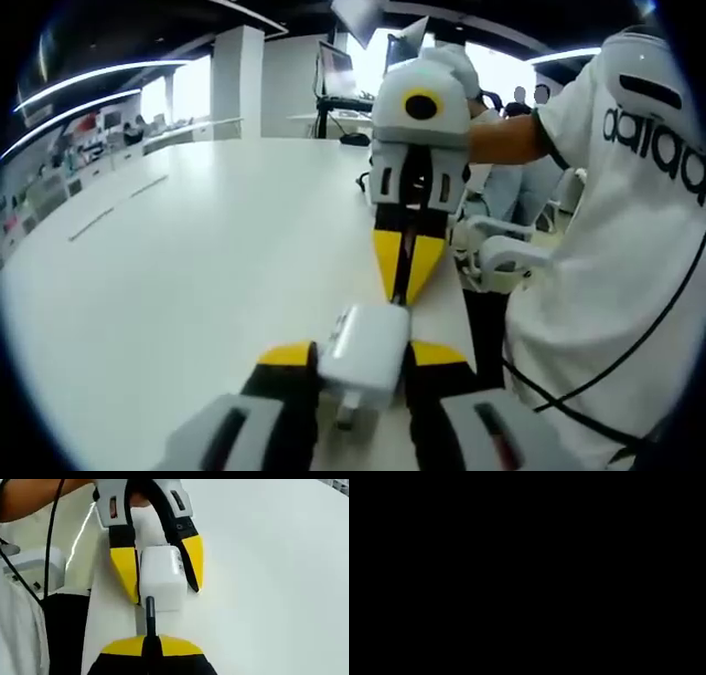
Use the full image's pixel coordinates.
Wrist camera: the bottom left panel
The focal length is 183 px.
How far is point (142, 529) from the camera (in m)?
0.268
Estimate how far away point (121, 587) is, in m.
0.176
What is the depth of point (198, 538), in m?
0.168
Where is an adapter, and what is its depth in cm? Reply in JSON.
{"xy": [162, 572], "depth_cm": 13.6}
